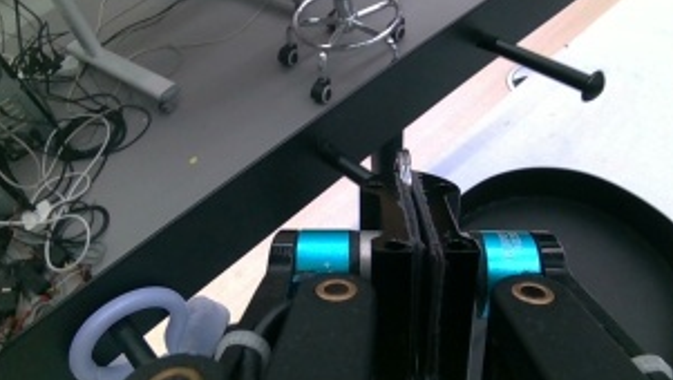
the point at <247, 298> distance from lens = 32.7 cm
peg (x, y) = <539, 65>
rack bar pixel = <352, 121>
